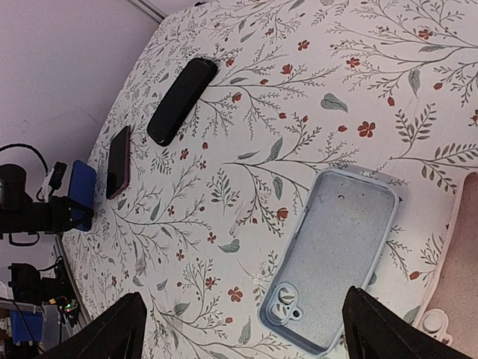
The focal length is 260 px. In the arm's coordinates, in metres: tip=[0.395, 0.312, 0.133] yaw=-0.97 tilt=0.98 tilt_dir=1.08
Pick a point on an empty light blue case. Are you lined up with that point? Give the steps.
Empty light blue case: pixel (332, 254)
Where the gripper would land if lowered straight down: (329, 288)
Error right in the image ≈ 0.005 m
Error up in the image ≈ 0.028 m
Image right, in the arm's axes = (cos(yaw), sin(yaw)) = (cos(-0.97), sin(-0.97)) = (0.565, -0.825)
Image up, in the arm's axes = (-sin(yaw), cos(yaw)) = (0.825, 0.565)
Move = error right * image right + error up * image up = 0.005 * (0.565, -0.825) + 0.028 * (0.825, 0.565) = (0.026, 0.012) m
New position = tip + move = (0.395, 0.312) + (0.026, 0.012) = (0.421, 0.324) m
Length of the move = sqrt(0.026^2 + 0.012^2) = 0.029 m
Lined up (within 0.02 m)? 0.029 >= 0.02, so no
